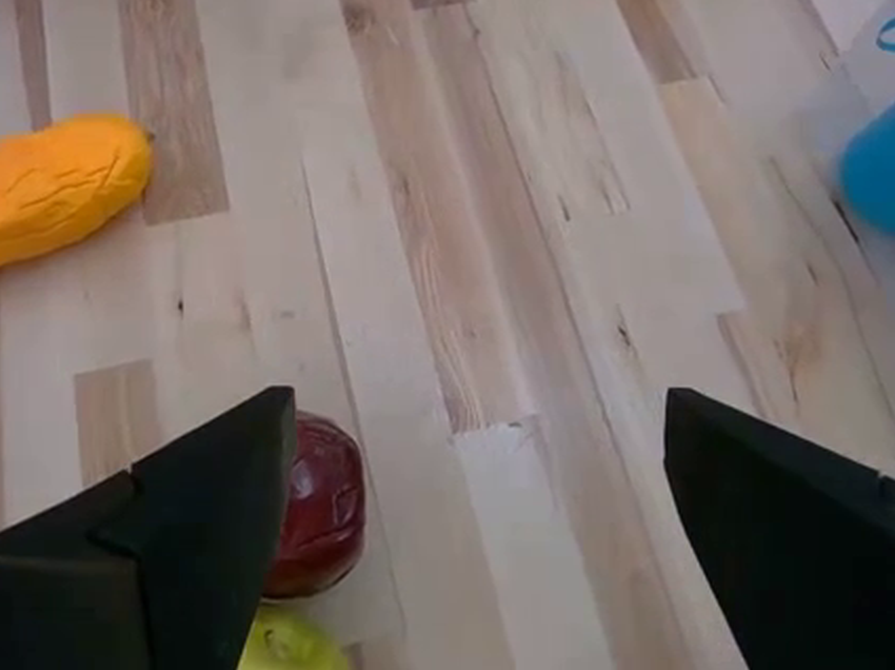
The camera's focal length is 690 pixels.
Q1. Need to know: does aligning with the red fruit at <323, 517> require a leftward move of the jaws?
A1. Yes

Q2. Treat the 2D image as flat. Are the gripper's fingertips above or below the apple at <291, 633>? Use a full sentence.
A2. The gripper's fingertips appear above the apple at <291, 633> in the 2D image.

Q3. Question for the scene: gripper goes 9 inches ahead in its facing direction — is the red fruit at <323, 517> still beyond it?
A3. No

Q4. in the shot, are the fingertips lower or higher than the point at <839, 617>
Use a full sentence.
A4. The fingertips are higher in the shot.

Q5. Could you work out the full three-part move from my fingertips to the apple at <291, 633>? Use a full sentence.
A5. Getting the fingertips onto the apple at <291, 633> requires moving 2.4 inches left, 6.3 inches down and 4.2 inches forward.

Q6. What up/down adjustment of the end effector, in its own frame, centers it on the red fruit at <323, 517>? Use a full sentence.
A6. From the hand camera's perspective, the red fruit at <323, 517> is offset from the gripper centerline by 4.5 inches down.

